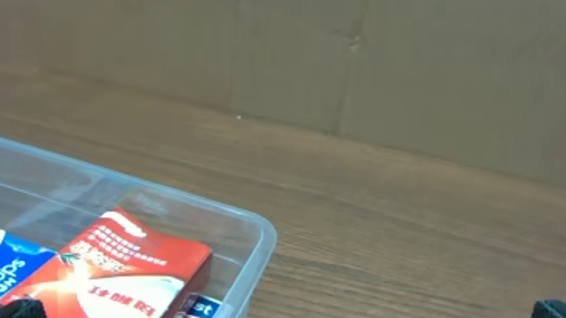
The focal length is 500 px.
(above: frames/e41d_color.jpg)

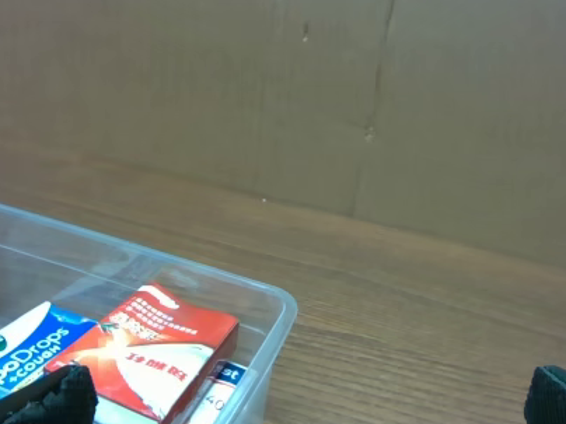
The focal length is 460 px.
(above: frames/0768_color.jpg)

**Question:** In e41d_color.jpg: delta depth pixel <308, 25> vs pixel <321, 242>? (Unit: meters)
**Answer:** 0.161 metres

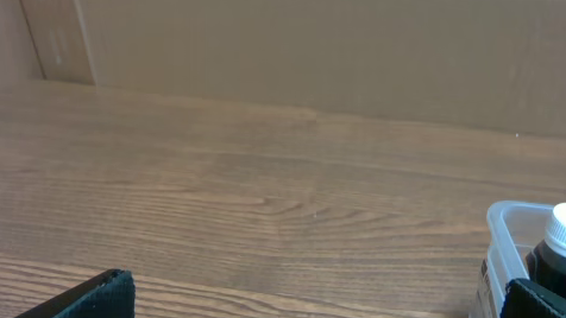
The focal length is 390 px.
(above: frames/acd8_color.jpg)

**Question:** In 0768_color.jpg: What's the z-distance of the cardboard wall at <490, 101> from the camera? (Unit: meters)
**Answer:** 0.533 metres

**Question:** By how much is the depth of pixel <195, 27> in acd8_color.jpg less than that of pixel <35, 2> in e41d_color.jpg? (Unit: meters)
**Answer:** 0.096 metres

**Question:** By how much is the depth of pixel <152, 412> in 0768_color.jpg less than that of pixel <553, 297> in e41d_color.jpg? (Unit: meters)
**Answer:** 0.191 metres

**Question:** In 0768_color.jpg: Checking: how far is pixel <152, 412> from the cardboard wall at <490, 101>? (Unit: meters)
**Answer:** 0.498 metres

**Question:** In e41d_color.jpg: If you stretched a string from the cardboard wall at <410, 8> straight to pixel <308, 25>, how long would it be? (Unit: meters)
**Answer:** 0.120 metres

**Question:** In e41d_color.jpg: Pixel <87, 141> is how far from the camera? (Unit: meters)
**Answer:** 0.549 metres

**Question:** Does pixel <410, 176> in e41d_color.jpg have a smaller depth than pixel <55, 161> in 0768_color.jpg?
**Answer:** Yes

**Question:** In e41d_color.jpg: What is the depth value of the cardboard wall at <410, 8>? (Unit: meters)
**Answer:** 0.560 metres

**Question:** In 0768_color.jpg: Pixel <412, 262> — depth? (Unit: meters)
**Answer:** 0.540 metres

